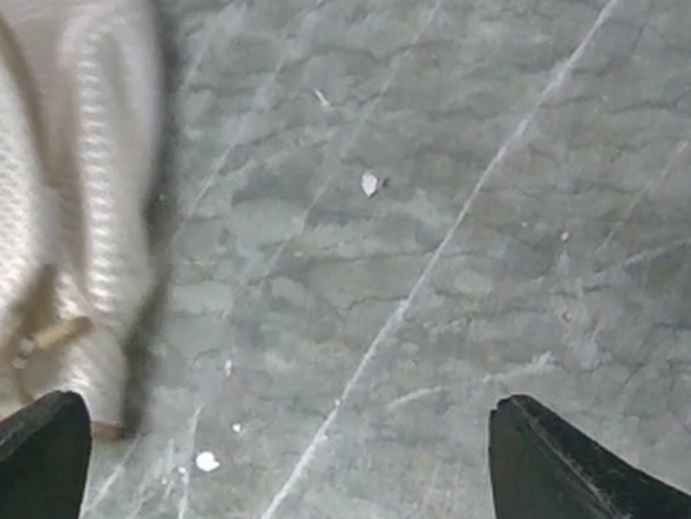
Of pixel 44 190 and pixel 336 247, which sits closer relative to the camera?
pixel 336 247

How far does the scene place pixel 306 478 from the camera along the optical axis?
25.5 centimetres

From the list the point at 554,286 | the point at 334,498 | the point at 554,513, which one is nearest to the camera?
the point at 554,513

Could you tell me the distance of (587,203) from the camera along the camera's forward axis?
0.219 meters

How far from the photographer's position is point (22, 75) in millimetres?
276

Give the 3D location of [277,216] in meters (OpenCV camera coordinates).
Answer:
(-0.019, -0.012, 0.268)

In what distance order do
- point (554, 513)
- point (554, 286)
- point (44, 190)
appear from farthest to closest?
1. point (44, 190)
2. point (554, 286)
3. point (554, 513)

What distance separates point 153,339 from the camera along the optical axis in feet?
0.953

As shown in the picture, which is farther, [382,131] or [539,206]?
[382,131]

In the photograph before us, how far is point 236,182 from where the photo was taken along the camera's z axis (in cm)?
27.7

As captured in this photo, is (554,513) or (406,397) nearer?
(554,513)

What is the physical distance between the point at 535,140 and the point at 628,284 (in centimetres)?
4.1

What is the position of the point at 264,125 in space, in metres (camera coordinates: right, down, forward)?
(-0.023, -0.038, 0.273)

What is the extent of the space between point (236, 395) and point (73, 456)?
13.3cm

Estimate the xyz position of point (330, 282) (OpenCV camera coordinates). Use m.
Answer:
(-0.004, 0.006, 0.256)

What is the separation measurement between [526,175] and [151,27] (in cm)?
13.0

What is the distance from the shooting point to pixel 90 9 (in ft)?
0.950

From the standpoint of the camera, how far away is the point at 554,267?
0.729ft

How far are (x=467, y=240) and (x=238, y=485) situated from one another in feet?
0.320

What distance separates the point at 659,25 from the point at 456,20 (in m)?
0.051

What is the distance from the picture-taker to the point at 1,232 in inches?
11.16

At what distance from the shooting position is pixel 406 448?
0.784 ft

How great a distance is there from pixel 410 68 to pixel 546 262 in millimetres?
64
